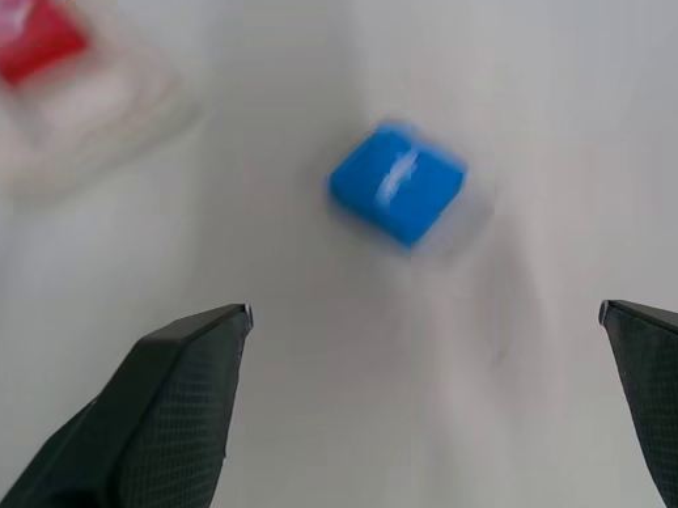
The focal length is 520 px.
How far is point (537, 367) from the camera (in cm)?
15.2
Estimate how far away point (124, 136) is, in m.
0.164
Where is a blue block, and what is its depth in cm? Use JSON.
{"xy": [398, 180], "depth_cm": 15.5}
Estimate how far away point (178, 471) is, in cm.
6.9
